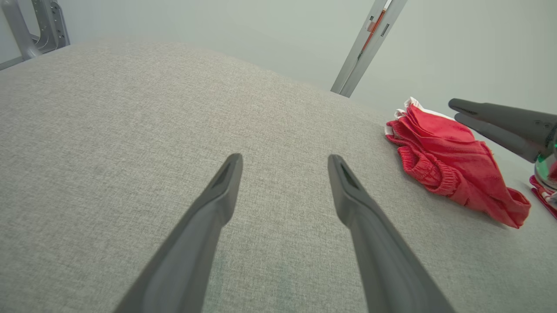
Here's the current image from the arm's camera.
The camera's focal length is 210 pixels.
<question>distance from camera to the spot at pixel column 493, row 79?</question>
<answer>Roughly 657 mm from the viewpoint.</answer>
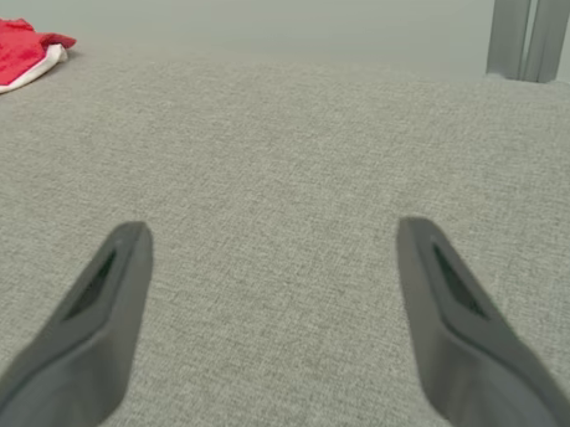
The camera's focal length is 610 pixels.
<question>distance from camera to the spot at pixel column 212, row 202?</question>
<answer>Roughly 299 mm from the viewpoint.</answer>
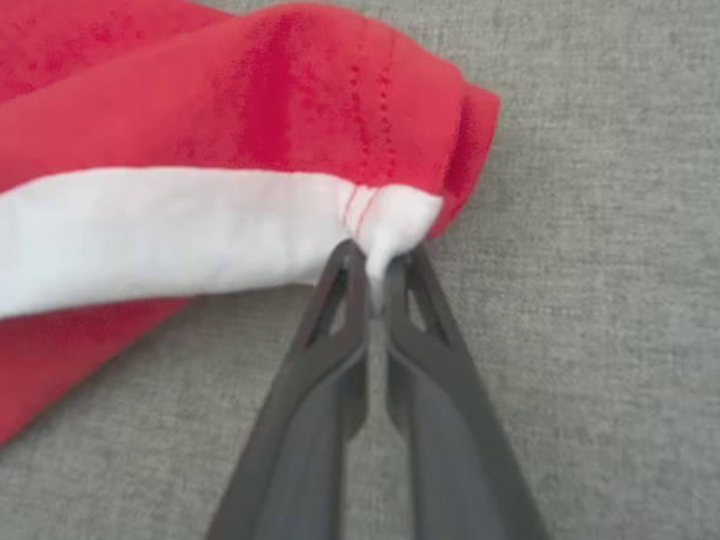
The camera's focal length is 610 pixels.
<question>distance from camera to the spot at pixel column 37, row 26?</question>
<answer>Roughly 119 mm from the viewpoint.</answer>
